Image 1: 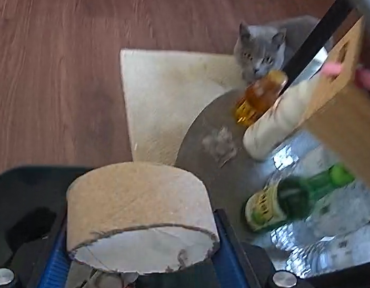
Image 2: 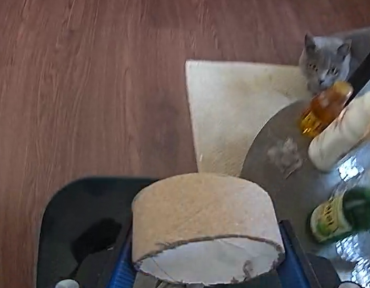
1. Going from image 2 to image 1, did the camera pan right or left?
right
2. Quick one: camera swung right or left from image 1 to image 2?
left
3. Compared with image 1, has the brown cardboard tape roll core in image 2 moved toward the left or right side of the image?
right
